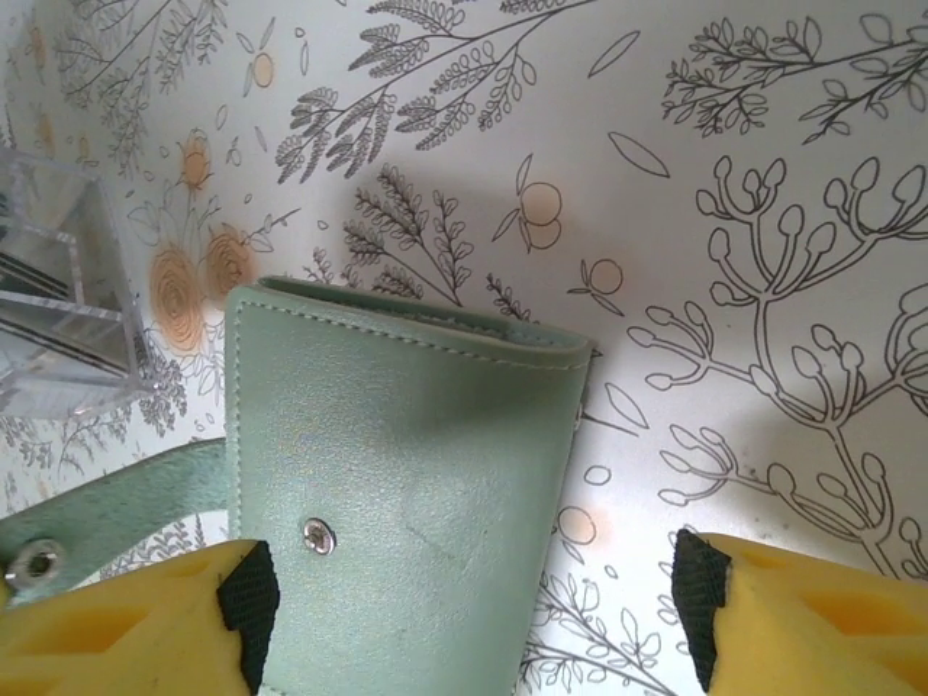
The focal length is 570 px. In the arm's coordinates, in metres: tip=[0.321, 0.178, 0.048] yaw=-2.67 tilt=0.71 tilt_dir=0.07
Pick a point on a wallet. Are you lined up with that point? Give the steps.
Wallet: at (395, 450)
Going straight down, the gripper lands at: (555, 505)
Gap right in the image: about -0.024 m
Gap up in the image: about 0.012 m
Image right, in the arm's axes = (cos(yaw), sin(yaw)) = (cos(-2.67), sin(-2.67)) = (-0.891, -0.454)
Image up, in the arm's axes = (-sin(yaw), cos(yaw)) = (0.454, -0.891)
Move = gap right * image right + gap up * image up = -0.024 * (-0.891, -0.454) + 0.012 * (0.454, -0.891) = (0.027, 0.000) m
Goal = tip + move = (0.321, 0.178) + (0.027, 0.000) = (0.348, 0.178) m
Length of the move = sqrt(0.027^2 + 0.000^2) = 0.027 m
Lined up (within 0.02 m)? 0.027 >= 0.02, so no
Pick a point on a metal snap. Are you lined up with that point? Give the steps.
Metal snap: at (36, 564)
Going straight down, the gripper lands at: (555, 505)
Gap right in the image: about -0.092 m
Gap up in the image: about -0.016 m
Image right, in the arm's axes = (cos(yaw), sin(yaw)) = (cos(-2.67), sin(-2.67)) = (-0.891, -0.454)
Image up, in the arm's axes = (-sin(yaw), cos(yaw)) = (0.454, -0.891)
Move = gap right * image right + gap up * image up = -0.092 * (-0.891, -0.454) + (-0.016) * (0.454, -0.891) = (0.075, 0.056) m
Goal = tip + move = (0.321, 0.178) + (0.075, 0.056) = (0.396, 0.234) m
Length of the move = sqrt(0.075^2 + 0.056^2) = 0.094 m
Lined up (within 0.02 m)? 0.094 >= 0.02, so no
